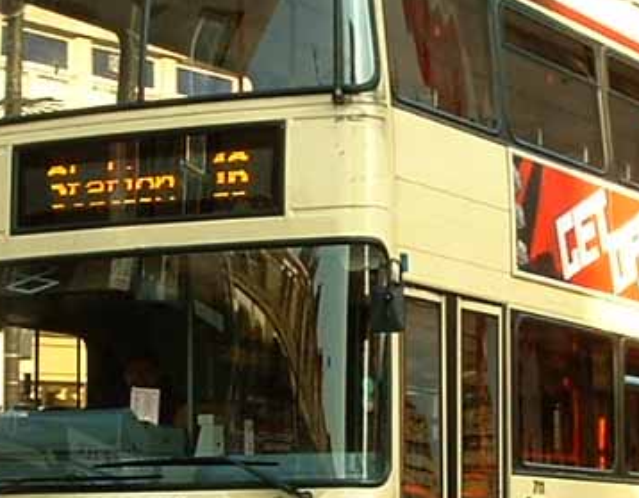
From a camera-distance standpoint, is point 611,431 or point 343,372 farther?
point 611,431

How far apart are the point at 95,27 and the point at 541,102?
2961 mm

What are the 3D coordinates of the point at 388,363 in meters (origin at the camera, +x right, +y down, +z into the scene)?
(0.36, 0.60, 11.88)

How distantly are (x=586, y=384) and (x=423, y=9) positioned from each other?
117 inches

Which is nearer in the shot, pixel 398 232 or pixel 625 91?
pixel 398 232

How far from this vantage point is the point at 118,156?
12.5 meters

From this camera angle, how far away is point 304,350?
38.6 feet

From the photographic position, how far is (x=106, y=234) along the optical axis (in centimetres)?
1238

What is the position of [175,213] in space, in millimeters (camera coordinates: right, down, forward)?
(-769, -191, 12240)

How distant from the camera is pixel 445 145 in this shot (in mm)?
12915

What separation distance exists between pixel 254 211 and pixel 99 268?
0.95 m

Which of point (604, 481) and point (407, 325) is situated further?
point (604, 481)

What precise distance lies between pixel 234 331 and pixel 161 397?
1.72 ft

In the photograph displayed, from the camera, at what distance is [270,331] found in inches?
466

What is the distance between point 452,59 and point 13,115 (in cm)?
253

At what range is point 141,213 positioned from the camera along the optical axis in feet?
40.4

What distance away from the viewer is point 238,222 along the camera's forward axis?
12.1m

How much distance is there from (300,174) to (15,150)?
1792 mm

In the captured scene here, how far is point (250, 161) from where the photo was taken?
480 inches

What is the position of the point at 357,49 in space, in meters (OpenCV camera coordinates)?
(0.21, -1.07, 12.15)

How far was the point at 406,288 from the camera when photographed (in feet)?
40.2
